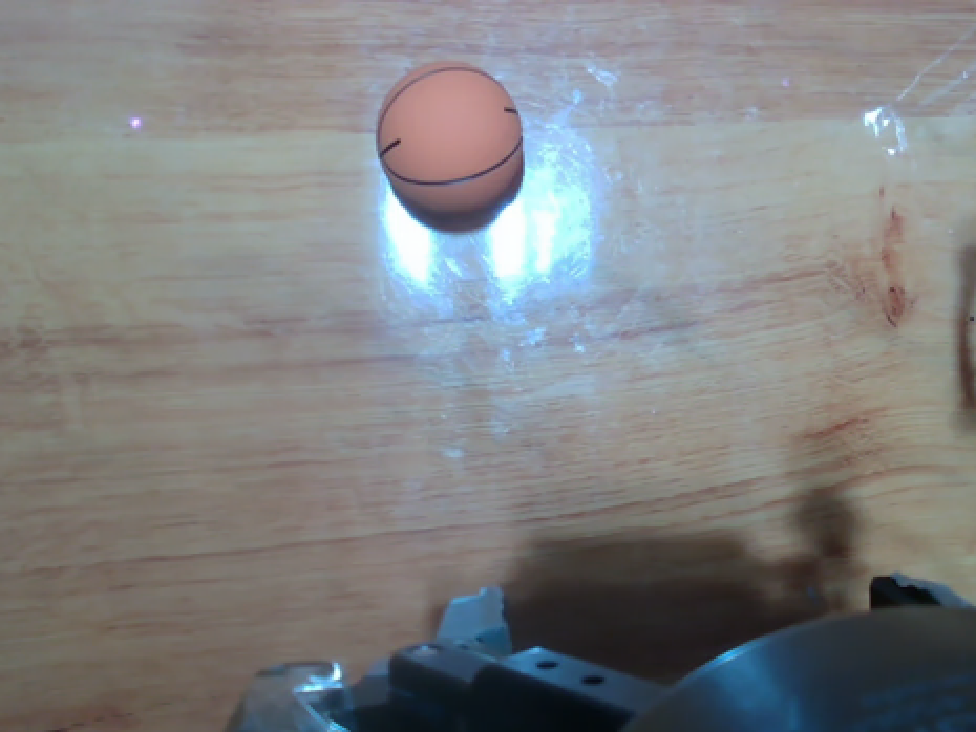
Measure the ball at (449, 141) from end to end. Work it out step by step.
Real size ≈ 5.7 cm
Edge pixels: (449, 63), (449, 212)
Size in the image = 212 − 63 = 149 px
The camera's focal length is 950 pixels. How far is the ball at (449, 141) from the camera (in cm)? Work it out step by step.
Depth = focal length × real size / size in the image = 950 × 5.7 / 149 = 36.3 cm
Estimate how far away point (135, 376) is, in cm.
42.7
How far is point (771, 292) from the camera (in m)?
0.424
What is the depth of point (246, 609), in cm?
43.0
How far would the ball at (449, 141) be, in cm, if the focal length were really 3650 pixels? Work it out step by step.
Depth = focal length × real size / size in the image = 3650 × 5.7 / 149 = 139.6 cm
